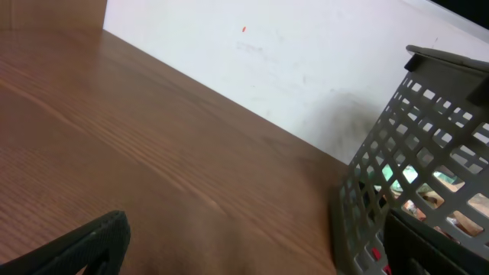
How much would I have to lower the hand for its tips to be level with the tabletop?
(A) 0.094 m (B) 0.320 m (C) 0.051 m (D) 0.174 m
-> D
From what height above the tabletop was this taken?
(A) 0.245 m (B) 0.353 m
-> A
